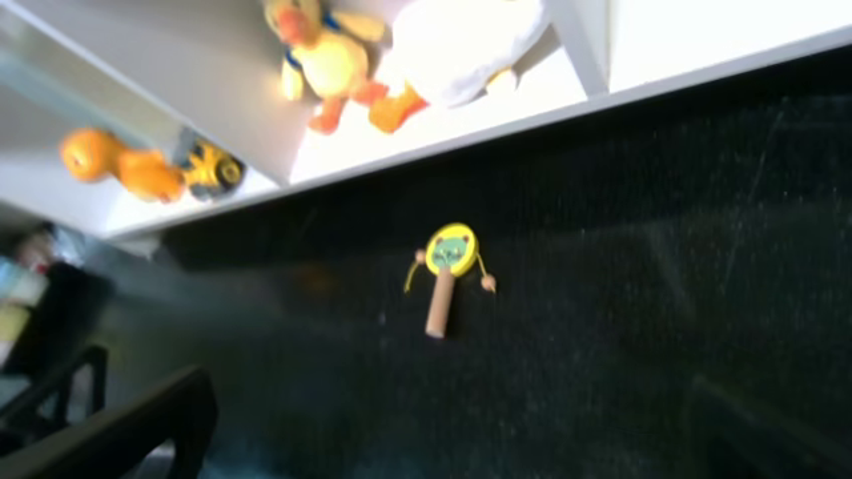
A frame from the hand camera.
<question>If you traced a finger across the picture starting from its left side, would it hit the yellow plush duck located at 326,60 after the white plush duck located at 459,47?
A. no
B. yes</question>
<answer>A. no</answer>
<question>Would a small move of the gripper to the camera's right take it farther from the yellow plush duck located at 326,60?
A. no
B. yes</question>
<answer>B. yes</answer>
